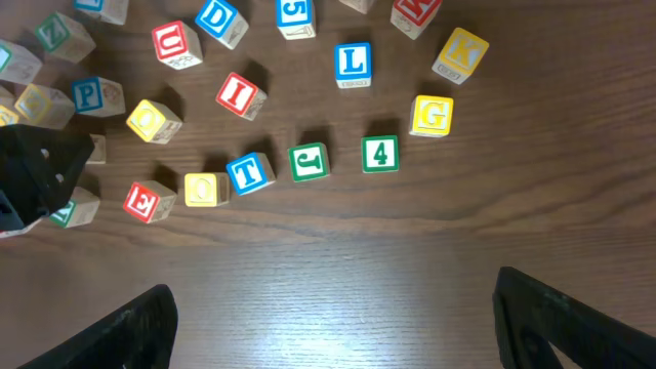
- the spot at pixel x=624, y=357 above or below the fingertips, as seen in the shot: Below.
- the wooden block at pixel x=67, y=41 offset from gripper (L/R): 25 cm left.
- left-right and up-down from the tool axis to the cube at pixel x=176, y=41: 14 cm left; 6 cm up.
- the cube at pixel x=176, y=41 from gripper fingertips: 29 cm.
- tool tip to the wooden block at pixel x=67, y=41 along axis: 27 cm.
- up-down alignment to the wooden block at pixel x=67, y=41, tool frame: 6 cm up.
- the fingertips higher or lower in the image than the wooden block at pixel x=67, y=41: Lower.
